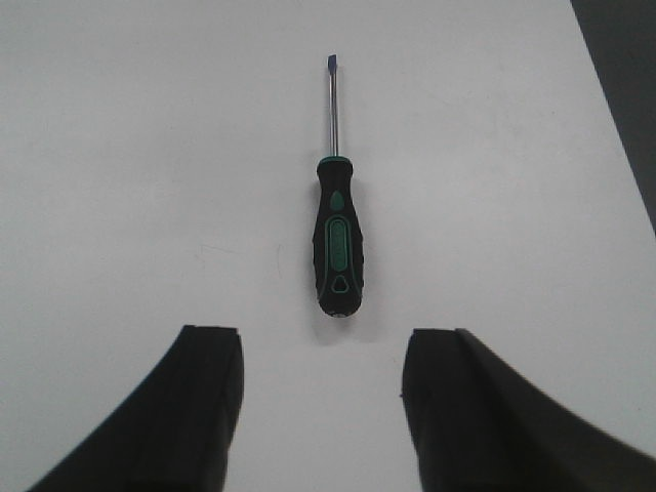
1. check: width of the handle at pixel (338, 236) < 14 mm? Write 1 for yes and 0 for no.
0
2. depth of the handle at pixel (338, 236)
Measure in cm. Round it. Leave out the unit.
31
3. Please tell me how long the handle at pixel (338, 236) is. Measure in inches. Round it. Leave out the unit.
4
